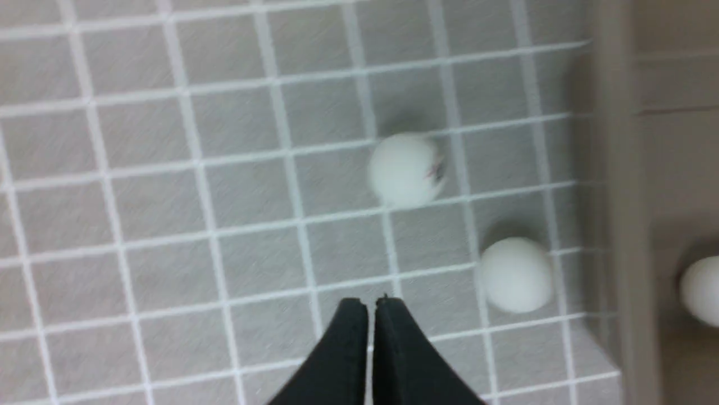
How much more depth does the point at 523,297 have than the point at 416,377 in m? approximately 0.174 m
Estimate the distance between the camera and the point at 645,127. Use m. approximately 0.288 m
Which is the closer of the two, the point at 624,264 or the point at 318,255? the point at 624,264
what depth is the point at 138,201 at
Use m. approximately 0.261 m
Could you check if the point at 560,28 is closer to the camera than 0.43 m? yes
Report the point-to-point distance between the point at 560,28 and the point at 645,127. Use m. approximately 0.074 m
